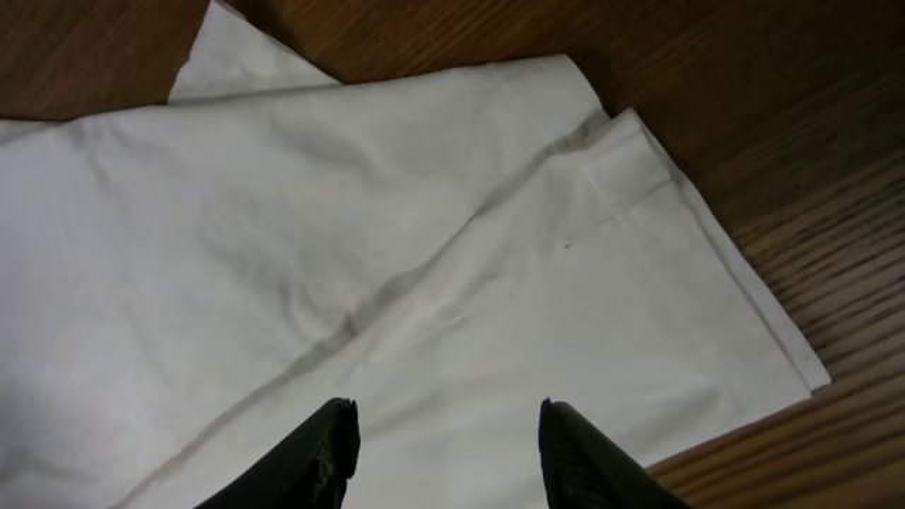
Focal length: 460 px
fingertips—the white cloth @ (426, 249) distance? I need it in mm. Return JSON. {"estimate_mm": 124}
